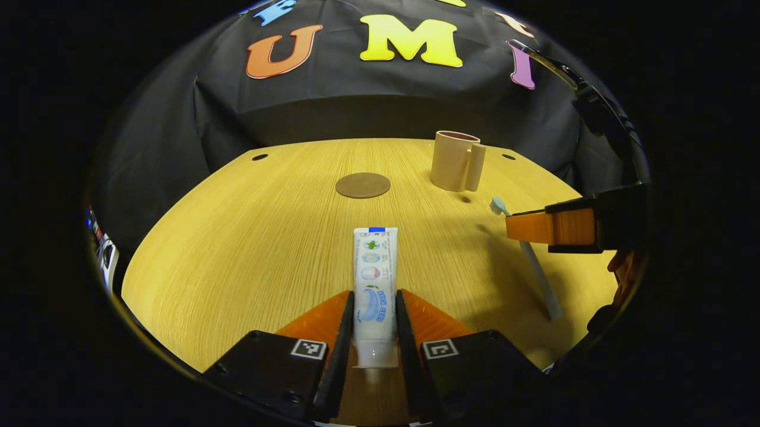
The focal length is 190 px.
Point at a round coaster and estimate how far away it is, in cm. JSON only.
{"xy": [363, 184], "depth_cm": 30.5}
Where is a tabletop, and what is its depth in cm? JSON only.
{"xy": [237, 249], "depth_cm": 18.5}
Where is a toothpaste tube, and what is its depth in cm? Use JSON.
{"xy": [374, 279], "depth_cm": 13.3}
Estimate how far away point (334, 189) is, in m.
0.298
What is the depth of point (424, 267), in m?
0.177
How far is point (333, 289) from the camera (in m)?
0.157
